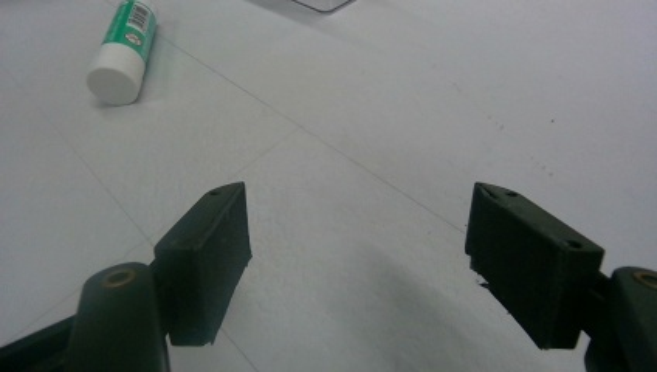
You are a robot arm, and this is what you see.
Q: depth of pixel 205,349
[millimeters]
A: 119mm.
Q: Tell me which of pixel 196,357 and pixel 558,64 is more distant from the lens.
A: Pixel 558,64.
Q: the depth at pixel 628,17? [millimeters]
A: 245mm.
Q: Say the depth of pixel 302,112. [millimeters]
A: 191mm.
